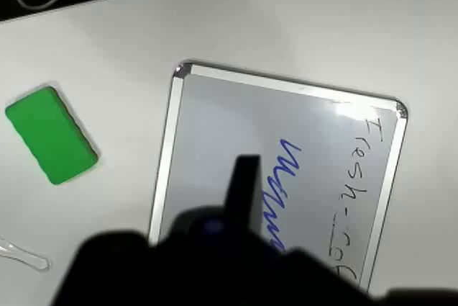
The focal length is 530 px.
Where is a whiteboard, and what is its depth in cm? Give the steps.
Pixel: (322, 132)
Opposite edges: (162, 148), (388, 196)
Span in the image = √((388 - 162)² + (196 - 148)²) = 231 px
Actual span ≈ 28.4 cm
Distance from the camera = focal length · actual span / span in the image = 530 · 28.4 / 231 = 65.2 cm
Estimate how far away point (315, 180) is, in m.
0.65
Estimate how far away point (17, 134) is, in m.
0.60
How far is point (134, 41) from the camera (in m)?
0.60
